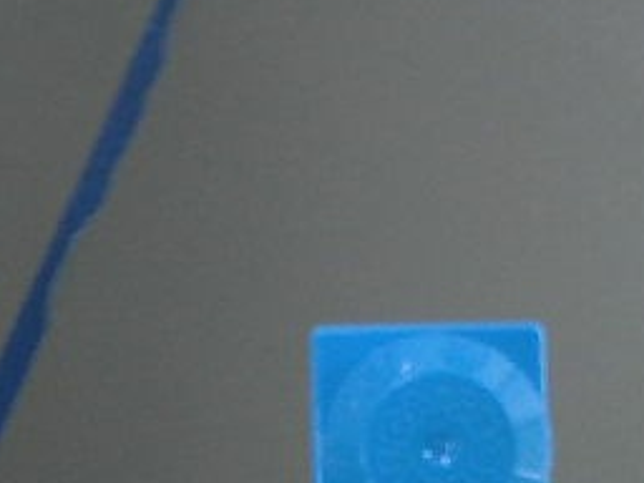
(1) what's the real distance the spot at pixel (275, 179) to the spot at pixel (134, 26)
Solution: 2.5 inches
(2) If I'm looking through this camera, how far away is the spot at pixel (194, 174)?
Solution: 14.6 inches
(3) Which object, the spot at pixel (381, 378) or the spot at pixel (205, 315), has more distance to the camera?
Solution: the spot at pixel (205, 315)
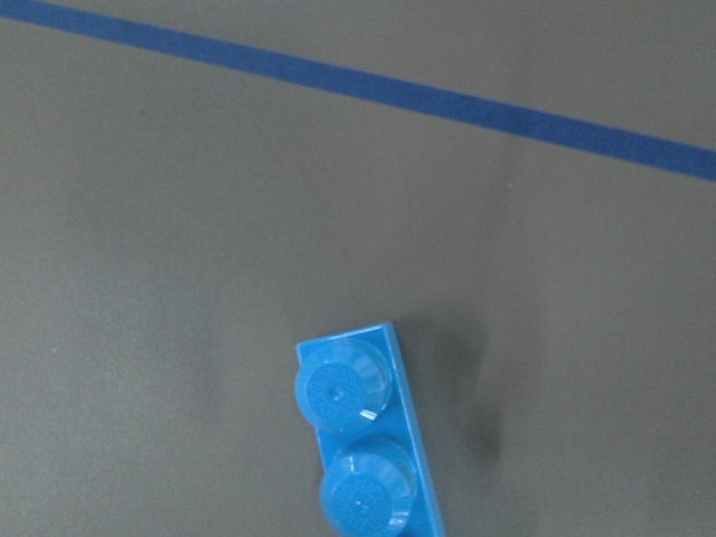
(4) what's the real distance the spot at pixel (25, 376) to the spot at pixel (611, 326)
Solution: 9.0 inches
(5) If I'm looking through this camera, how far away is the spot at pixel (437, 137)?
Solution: 7.4 inches
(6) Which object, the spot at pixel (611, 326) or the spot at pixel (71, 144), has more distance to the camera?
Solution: the spot at pixel (71, 144)
